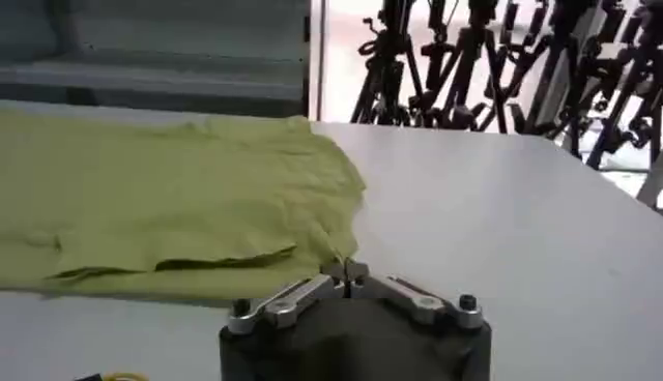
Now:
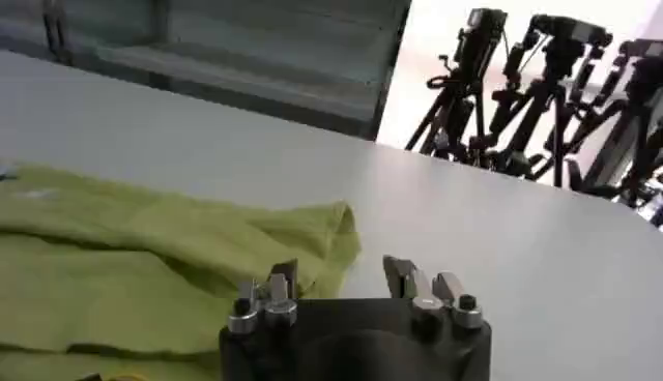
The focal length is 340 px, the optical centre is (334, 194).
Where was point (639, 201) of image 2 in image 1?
[579, 132]
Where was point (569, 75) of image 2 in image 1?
[493, 17]
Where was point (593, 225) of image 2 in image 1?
[506, 161]
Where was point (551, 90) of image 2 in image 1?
[479, 36]
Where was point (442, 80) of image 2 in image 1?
[373, 44]
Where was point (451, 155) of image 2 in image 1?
[393, 120]
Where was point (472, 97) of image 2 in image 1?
[402, 56]
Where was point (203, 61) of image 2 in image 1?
[119, 66]
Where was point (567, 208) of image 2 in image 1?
[482, 150]
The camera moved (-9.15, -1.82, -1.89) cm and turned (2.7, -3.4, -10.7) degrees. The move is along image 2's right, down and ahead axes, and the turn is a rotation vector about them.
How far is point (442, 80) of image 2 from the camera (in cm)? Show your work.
Match in image 1: (373, 44)
Lens distortion: small
Corrected for the turn = (373, 44) rotated by (-2.7, 3.4, 10.7) degrees = (418, 73)
Disparity in x = 418 - 442 = -24 px
Pixels from centre = 418 - 334 = 84 px
Depth = (focal length · move right - pixels from centre · move ahead) / disparity = (340 · (-9.15) - 84 · (-1.89)) / (-24) = (-3111 - (-158.76)) / (-24) = -2952.24 / (-24) = 123.0 cm
